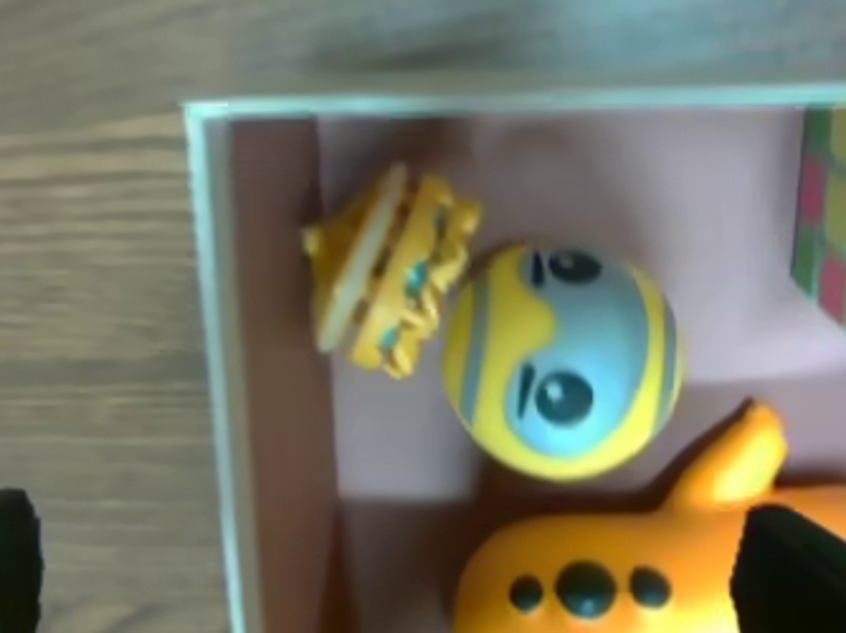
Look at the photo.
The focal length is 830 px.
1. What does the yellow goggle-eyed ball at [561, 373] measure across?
About 5.3cm.
